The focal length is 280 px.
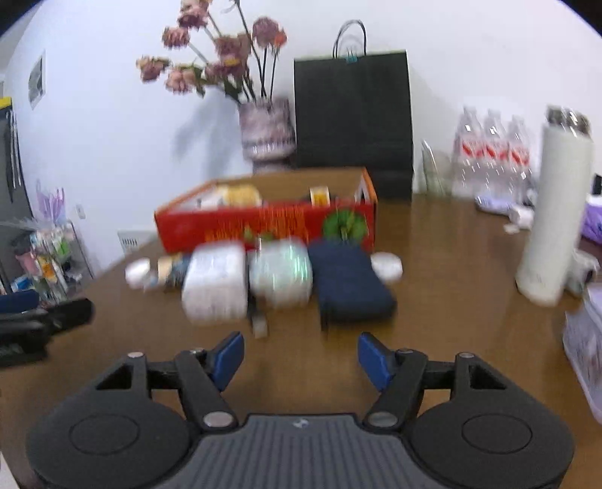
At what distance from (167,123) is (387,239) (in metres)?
0.827

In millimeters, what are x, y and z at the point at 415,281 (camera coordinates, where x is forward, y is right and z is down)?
(296, 125, 12)

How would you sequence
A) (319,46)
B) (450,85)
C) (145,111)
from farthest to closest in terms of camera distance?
(145,111), (319,46), (450,85)

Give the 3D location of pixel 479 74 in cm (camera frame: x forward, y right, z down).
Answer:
(42.3, 40.3, -44.8)

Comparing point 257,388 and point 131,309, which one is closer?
point 257,388

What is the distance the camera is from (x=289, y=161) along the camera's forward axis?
0.637m

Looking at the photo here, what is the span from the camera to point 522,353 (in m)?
0.181

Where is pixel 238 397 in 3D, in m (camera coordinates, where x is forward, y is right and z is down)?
(0.187, -0.047, 0.093)

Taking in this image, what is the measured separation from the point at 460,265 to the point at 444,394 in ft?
0.673

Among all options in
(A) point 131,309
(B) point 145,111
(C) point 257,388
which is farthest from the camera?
(B) point 145,111

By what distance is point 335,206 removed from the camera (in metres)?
0.331

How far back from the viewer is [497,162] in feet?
1.578

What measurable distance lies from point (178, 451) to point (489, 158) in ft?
2.246

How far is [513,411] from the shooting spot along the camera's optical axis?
0.048 m

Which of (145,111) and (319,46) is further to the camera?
(145,111)

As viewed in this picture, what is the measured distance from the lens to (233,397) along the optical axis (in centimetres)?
18.7

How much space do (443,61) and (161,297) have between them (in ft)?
2.363

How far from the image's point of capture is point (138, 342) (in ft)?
0.796

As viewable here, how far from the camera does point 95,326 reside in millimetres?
267

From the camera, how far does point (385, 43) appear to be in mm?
467

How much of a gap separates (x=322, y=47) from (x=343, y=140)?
0.271m

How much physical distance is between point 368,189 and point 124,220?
115.3 cm

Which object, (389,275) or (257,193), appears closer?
(389,275)
